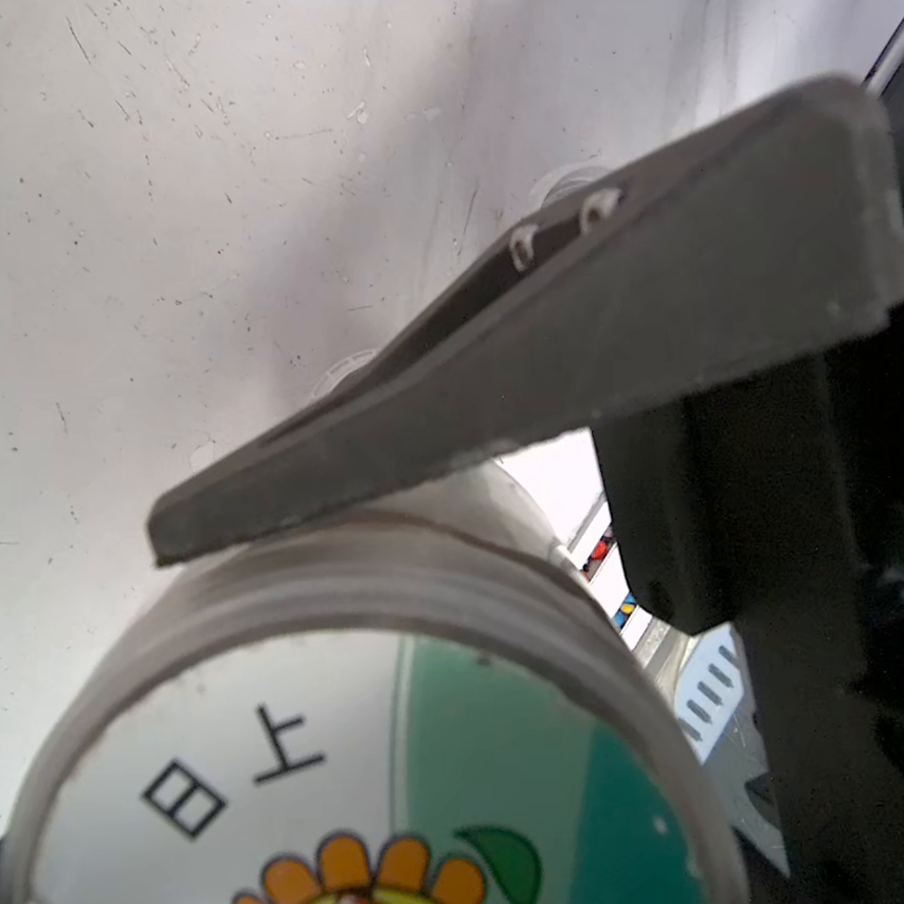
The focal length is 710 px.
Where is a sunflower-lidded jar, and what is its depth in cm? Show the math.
Pixel: (375, 851)
Endpoints: (24, 785), (708, 785)
Span in pixels = 708 - 24 = 684 px
Real span: about 7.4 cm
Distance from the camera = focal length * real span / span in pixels = 710 * 7.4 / 684 = 7.7 cm
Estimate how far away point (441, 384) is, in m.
0.074
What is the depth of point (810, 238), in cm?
6.4
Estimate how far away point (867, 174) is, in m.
0.062
